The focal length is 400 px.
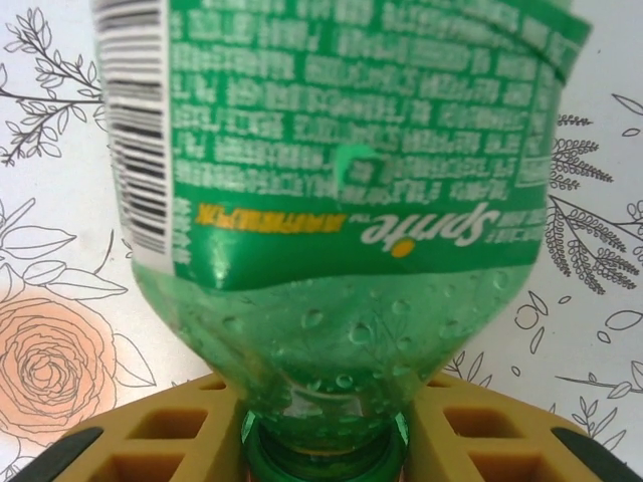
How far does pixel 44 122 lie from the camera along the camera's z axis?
0.296 ft

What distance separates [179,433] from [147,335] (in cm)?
3.2

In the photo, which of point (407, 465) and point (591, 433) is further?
point (591, 433)

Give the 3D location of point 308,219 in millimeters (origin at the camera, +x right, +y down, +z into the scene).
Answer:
(-2, -3, 48)

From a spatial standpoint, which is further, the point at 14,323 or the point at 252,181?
the point at 14,323

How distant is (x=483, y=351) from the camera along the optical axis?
0.317 feet

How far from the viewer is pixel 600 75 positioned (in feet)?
0.29

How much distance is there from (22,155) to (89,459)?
0.237 ft

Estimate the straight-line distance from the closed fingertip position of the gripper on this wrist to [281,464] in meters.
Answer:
0.03

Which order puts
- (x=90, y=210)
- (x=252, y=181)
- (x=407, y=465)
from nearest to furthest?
(x=252, y=181) → (x=407, y=465) → (x=90, y=210)

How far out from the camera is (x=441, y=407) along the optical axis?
70mm

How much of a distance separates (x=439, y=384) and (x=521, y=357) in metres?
0.03

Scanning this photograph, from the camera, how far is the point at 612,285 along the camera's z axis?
9.4cm

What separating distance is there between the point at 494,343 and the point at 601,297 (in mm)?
28

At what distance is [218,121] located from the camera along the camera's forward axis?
0.05 m

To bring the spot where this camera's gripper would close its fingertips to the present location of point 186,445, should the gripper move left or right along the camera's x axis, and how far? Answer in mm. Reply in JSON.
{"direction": "left", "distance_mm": 21}

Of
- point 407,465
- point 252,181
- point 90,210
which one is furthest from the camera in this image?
point 90,210

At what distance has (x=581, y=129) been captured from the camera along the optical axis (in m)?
0.09

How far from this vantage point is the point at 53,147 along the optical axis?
91 millimetres

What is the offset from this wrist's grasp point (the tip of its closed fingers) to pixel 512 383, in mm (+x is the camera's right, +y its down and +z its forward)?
(47, 1, 4)

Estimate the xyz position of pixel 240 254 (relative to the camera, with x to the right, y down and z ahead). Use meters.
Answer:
(-0.010, 0.002, 0.050)

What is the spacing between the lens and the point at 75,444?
0.06 meters

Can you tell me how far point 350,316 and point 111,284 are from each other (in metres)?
0.07

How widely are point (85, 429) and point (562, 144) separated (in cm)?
11.0

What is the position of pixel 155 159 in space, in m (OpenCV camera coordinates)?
(-0.020, -0.010, 0.048)

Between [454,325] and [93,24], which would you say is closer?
[454,325]
